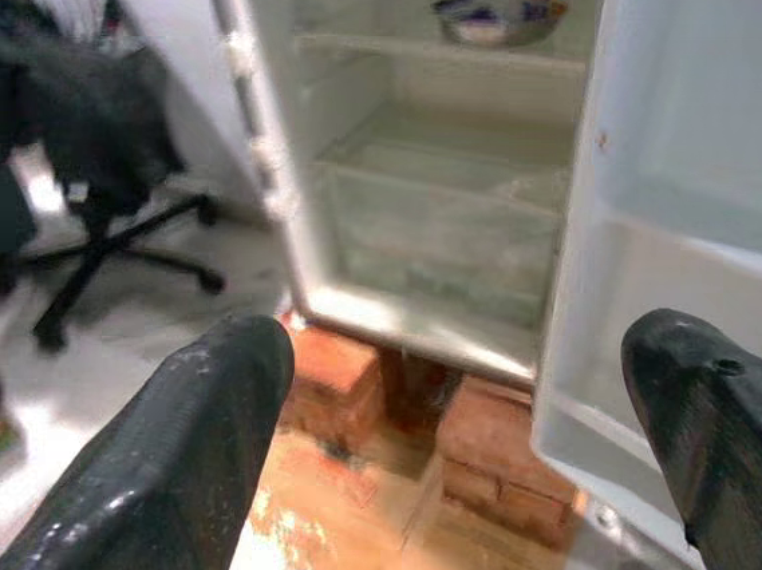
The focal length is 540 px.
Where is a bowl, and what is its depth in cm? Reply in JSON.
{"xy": [497, 14], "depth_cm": 59.4}
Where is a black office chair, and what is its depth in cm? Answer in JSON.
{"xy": [103, 154], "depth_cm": 91.6}
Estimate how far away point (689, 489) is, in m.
0.081
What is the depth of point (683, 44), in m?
0.367
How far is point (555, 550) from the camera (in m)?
0.833
